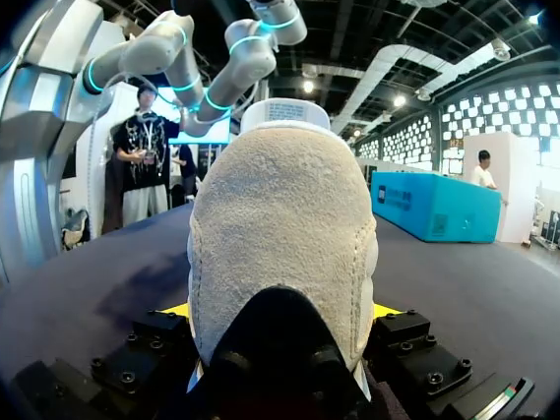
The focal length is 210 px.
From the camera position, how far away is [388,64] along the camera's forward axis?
365.9 cm

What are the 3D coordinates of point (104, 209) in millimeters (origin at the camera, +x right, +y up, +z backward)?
(-2523, 72, -2199)

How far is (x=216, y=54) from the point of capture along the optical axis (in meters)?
4.265

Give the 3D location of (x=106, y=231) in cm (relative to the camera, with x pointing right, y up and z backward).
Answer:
(-253.8, -25.8, -223.9)

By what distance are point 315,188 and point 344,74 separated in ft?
20.667

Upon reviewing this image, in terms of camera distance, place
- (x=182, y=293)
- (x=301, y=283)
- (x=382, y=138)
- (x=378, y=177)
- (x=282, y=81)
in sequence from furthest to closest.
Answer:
(x=382, y=138), (x=282, y=81), (x=378, y=177), (x=182, y=293), (x=301, y=283)

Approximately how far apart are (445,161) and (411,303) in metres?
7.390

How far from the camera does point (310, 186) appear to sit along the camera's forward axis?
0.065 m

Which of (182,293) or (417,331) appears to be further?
(182,293)

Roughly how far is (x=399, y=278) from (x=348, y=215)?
200 millimetres

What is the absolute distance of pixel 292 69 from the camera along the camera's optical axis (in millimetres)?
5260

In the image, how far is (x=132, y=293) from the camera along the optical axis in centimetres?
14.9

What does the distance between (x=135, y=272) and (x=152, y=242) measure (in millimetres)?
109

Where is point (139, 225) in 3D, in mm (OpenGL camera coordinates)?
(-304, -28, -373)

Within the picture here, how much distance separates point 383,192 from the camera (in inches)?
22.79

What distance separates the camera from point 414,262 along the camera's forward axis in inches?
9.91

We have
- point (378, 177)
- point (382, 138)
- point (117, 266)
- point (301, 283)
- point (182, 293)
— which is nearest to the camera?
point (301, 283)

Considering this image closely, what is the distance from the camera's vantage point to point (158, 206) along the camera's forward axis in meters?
1.454

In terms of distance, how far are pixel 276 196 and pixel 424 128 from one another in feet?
27.124

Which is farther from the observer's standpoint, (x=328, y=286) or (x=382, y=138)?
(x=382, y=138)

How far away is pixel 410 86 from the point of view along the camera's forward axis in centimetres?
479.8

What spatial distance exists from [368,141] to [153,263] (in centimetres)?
835.6
